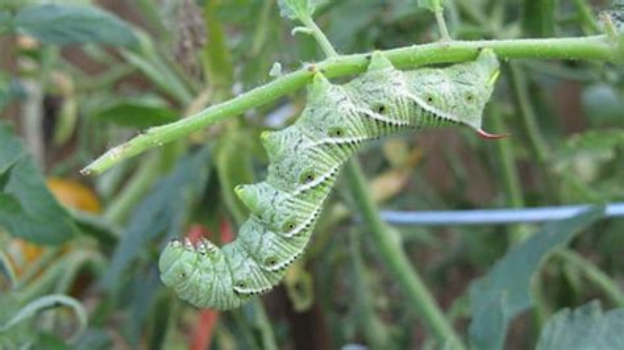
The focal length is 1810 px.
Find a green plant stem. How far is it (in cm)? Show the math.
Position in the image: (356, 67)
Opposite edges: (83, 170), (604, 36)
Apparent size = sqrt((604 - 83)^2 + (170 - 36)^2) = 538 px
Physical size: about 8.3 cm
Depth = focal length * physical size / apparent size = 1810 * 8.3 / 538 = 27.9 cm
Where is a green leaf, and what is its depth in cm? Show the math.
Position in the image: (159, 213)
Opposite edges: (104, 283), (208, 148)
Apparent size = sqrt((208 - 104)^2 + (283 - 148)^2) = 170 px
Physical size: about 3.8 cm
Depth = focal length * physical size / apparent size = 1810 * 3.8 / 170 = 40.5 cm
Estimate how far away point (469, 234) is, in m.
0.495
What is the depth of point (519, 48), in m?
0.279
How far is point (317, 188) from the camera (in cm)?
30.0
